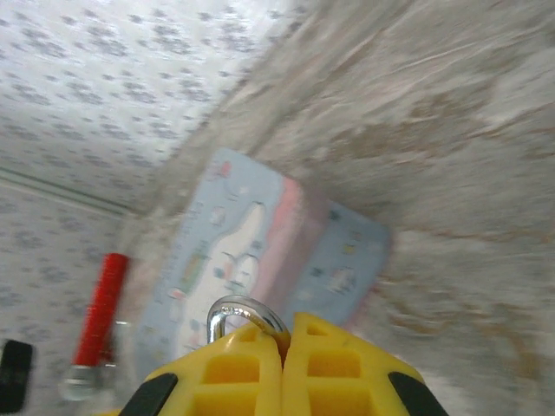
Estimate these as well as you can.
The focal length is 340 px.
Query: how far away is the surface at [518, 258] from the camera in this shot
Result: 146 millimetres.
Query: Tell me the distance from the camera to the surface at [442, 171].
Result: 187 millimetres.
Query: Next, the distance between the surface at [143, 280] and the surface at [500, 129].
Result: 507 millimetres.
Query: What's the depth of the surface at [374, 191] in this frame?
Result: 221 millimetres.
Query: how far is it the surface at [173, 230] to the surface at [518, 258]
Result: 435 millimetres.
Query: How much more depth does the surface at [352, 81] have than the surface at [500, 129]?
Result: 108 millimetres.
